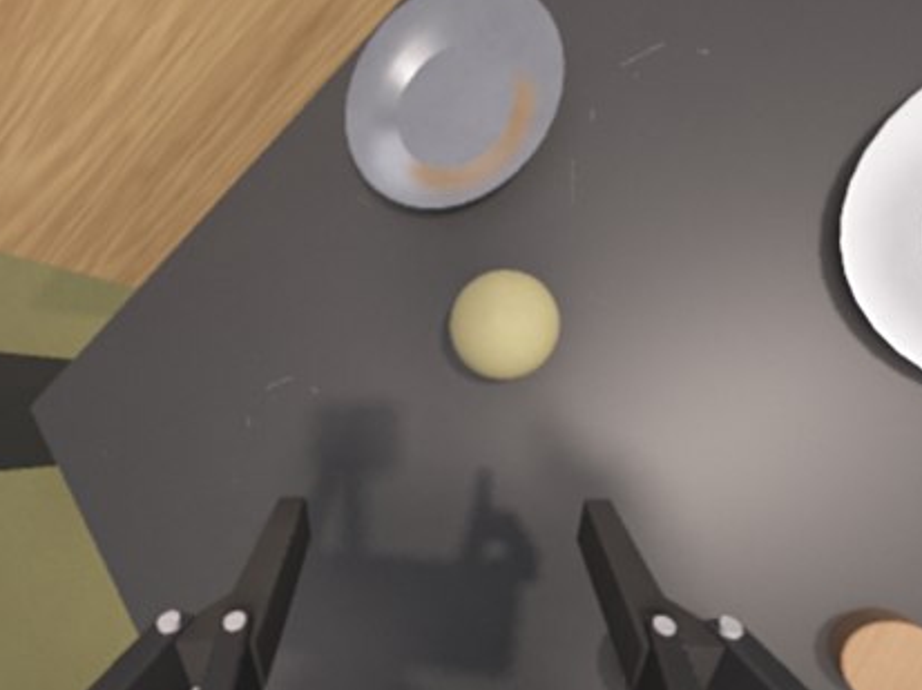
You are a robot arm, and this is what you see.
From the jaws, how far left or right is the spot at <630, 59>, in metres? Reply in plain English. Centering the tool tip on the spot at <630, 59> calls for a sideways translation of 0.12 m right.
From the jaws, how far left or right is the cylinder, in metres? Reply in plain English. Centering the tool tip on the cylinder calls for a sideways translation of 0.23 m right.
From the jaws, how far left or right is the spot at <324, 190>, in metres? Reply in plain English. Centering the tool tip on the spot at <324, 190> calls for a sideways translation of 0.09 m left.
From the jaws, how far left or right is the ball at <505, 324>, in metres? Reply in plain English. Centering the tool tip on the ball at <505, 324> calls for a sideways translation of 0.04 m right.
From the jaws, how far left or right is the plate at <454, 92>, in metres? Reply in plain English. Centering the tool tip on the plate at <454, 92> calls for a sideways translation of 0.01 m right.
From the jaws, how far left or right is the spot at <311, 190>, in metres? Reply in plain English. Centering the tool tip on the spot at <311, 190> calls for a sideways translation of 0.10 m left.
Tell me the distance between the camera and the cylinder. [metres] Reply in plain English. The cylinder is at a depth of 0.25 m.
